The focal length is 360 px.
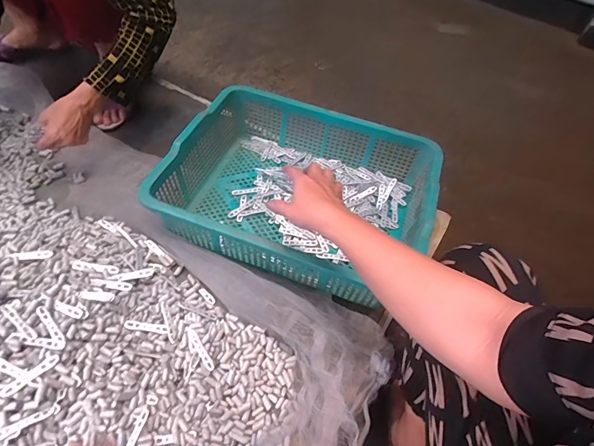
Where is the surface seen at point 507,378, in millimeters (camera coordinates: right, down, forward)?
(172, 127, 297)

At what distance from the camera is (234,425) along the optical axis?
50.6 centimetres

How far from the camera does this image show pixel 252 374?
0.550 meters

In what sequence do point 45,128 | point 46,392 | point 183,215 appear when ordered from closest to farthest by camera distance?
point 46,392 < point 183,215 < point 45,128

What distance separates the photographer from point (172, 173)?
67.2 centimetres

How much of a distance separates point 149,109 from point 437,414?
923mm

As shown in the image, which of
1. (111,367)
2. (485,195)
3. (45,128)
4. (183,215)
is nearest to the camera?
(111,367)

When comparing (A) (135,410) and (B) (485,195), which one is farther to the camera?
(B) (485,195)

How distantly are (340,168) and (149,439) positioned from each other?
2.043 feet

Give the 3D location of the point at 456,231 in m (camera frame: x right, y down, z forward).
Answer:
(0.461, 0.024, 1.059)

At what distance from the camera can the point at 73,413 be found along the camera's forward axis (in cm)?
46.9

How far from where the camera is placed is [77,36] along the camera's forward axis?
0.758 metres

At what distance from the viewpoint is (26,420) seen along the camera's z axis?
1.460ft

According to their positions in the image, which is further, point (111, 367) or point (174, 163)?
point (174, 163)

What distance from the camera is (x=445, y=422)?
1.332ft

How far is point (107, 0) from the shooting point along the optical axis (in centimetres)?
63.8

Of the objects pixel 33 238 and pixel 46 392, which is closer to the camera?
pixel 46 392

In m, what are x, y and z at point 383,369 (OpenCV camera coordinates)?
(0.125, 0.212, 0.524)

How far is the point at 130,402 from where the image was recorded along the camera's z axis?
0.495m

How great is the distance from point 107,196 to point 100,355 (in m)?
0.358

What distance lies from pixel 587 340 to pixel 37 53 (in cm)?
141.1

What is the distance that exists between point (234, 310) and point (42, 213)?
0.436 meters

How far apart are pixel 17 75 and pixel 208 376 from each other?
2.777ft
